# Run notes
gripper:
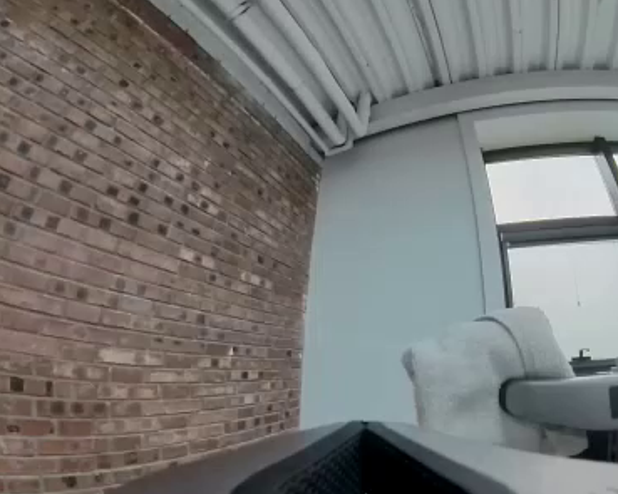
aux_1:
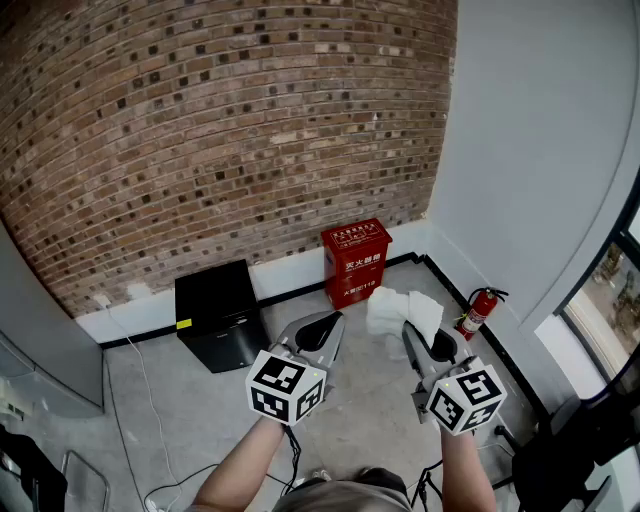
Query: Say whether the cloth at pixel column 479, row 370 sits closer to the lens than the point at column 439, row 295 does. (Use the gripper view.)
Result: Yes.
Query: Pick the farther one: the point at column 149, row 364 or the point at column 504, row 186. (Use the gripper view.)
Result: The point at column 504, row 186.
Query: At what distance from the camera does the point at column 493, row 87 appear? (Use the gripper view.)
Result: Around 1.263 m.
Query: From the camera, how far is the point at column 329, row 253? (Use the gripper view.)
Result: Around 1.639 m.
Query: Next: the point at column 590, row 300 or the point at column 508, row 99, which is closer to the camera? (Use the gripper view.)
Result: The point at column 590, row 300.
